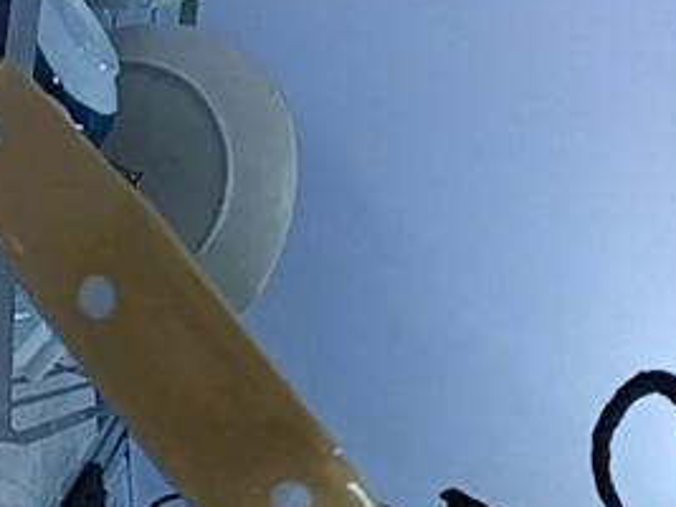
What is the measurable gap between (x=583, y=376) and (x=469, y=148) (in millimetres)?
259

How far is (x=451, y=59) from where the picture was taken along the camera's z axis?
0.793m

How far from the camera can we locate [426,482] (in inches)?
36.22

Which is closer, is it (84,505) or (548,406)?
(84,505)

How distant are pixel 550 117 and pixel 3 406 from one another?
59.6cm

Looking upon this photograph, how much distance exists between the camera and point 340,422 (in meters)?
0.903

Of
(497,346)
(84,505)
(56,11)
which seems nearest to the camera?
(56,11)

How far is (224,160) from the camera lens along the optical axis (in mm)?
484

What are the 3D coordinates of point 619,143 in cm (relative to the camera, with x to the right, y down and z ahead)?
(26.3, -10.4, 80.7)

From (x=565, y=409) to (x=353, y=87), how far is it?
38.6cm

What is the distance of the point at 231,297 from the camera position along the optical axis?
0.491m

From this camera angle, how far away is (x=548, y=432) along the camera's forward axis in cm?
89.6

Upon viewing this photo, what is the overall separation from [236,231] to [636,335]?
0.523 m

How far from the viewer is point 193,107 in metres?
0.489

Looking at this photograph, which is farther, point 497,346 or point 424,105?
point 497,346

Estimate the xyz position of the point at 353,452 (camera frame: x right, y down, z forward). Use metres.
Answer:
(0.017, 0.205, 0.912)

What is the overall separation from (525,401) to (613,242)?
0.605 feet

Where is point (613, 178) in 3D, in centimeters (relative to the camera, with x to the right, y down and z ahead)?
(26.0, -7.1, 81.7)

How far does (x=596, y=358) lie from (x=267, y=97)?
0.515 metres

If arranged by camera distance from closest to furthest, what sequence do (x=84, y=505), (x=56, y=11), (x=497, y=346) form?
(x=56, y=11) < (x=84, y=505) < (x=497, y=346)

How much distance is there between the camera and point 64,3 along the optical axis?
1.302 ft

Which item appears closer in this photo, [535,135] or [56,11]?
[56,11]

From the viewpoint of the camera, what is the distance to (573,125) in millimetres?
804
